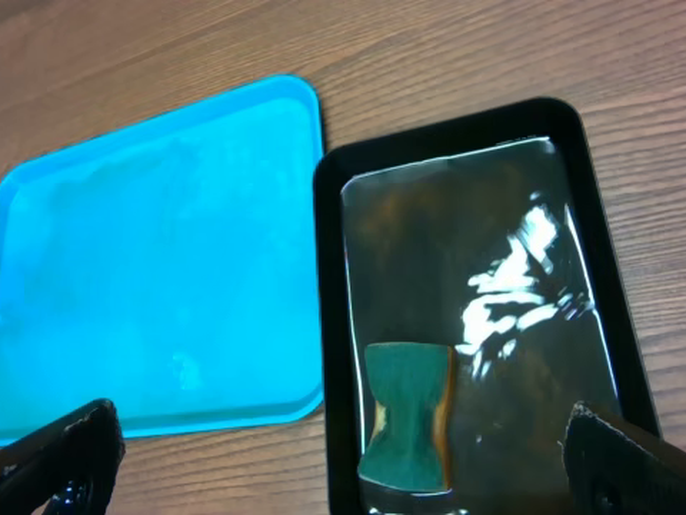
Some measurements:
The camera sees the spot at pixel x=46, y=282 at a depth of 478 millimeters.
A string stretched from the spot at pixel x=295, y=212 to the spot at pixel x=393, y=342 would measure 147 millimeters.
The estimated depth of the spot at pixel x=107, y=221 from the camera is 470 millimeters.
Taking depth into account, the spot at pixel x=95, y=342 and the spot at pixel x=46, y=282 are 104 millimeters apart.
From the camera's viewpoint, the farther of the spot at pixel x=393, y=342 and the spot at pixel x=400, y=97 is the spot at pixel x=400, y=97.
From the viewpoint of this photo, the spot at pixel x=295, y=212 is 393 millimeters away.
